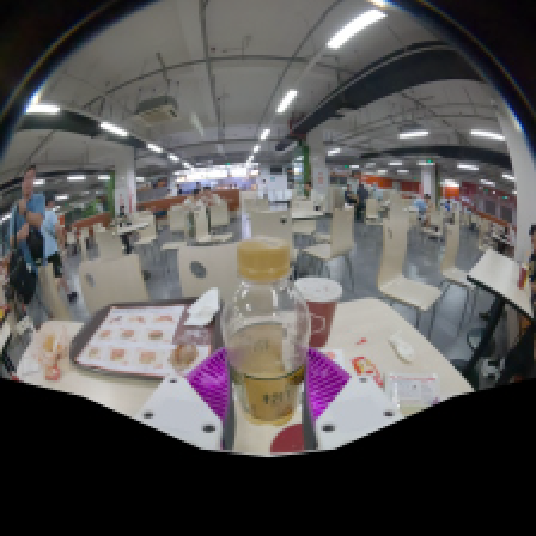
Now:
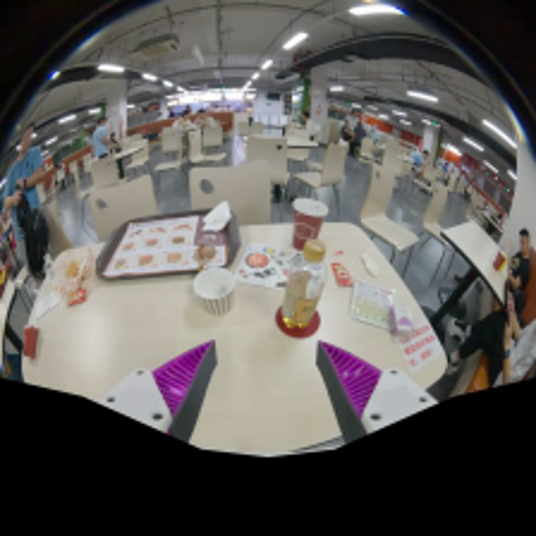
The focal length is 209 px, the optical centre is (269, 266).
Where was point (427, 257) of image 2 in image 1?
[450, 306]
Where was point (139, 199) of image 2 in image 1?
[128, 280]
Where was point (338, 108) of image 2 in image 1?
[339, 174]
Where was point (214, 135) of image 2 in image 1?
[220, 213]
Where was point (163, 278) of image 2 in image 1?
[133, 381]
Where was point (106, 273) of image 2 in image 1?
[78, 359]
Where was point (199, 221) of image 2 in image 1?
[184, 312]
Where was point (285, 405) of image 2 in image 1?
out of view
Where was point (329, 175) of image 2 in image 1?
[338, 245]
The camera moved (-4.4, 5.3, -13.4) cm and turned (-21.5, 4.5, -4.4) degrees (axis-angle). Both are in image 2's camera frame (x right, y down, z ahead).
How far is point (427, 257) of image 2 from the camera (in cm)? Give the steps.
In image 1: (450, 306)
Lens distortion: too large to triangulate
Depth by eye ≈ 191.8 cm
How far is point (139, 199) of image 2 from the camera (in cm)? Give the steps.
In image 1: (128, 280)
Lens distortion: too large to triangulate
Depth by eye ≈ 72.3 cm
